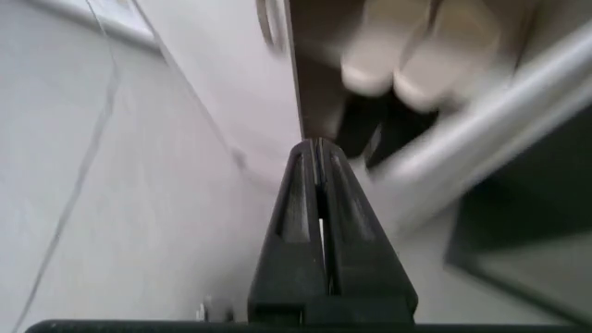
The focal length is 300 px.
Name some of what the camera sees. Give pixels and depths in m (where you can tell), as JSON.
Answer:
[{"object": "door", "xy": [231, 74]}, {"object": "slippers", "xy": [416, 60], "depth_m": 0.410}]

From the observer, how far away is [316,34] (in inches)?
18.72

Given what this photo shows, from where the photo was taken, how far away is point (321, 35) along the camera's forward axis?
47.3cm

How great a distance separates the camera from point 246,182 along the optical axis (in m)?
0.97

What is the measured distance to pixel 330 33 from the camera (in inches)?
18.51

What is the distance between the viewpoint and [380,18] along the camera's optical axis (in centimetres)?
44.8

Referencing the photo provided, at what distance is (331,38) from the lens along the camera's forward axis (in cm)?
46.7

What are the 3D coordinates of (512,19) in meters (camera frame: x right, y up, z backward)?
(0.295, 0.197, -0.402)

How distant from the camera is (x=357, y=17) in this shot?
46.5 cm

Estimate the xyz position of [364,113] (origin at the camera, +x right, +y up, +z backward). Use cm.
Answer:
(14.8, 11.1, -63.4)

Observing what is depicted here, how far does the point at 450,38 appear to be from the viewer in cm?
41.3
